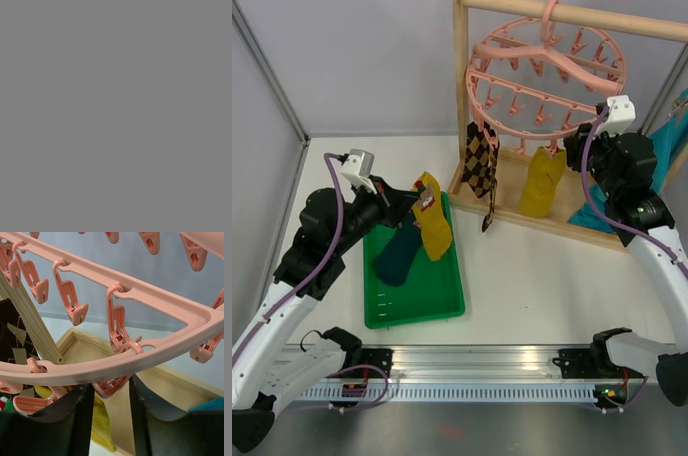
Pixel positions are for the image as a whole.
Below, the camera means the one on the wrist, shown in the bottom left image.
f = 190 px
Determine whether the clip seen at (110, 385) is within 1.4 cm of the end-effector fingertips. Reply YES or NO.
NO
